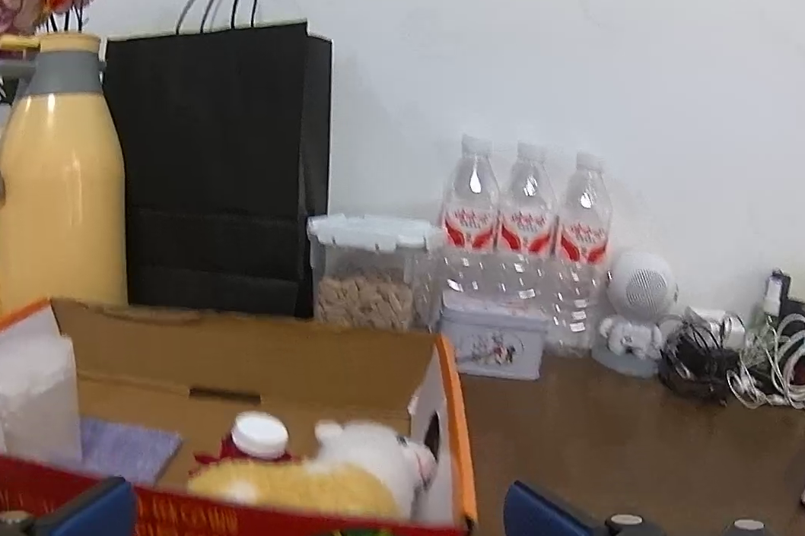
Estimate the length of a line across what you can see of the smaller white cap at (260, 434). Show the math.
Physical span ≈ 3.1 cm
Edge pixels: (231, 431), (287, 438)
Span in the image = √((287 - 231)² + (438 - 431)²) = 56 px
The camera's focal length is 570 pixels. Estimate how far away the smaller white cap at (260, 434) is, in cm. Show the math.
Distance from the camera = focal length · physical span / span in the image = 570 · 3.1 / 56 = 31.6 cm
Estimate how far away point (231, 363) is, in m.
0.439
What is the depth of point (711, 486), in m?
0.342
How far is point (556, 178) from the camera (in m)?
0.576
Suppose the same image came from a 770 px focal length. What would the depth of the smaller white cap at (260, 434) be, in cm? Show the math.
Distance from the camera = focal length · physical span / span in the image = 770 · 3.1 / 56 = 42.6 cm
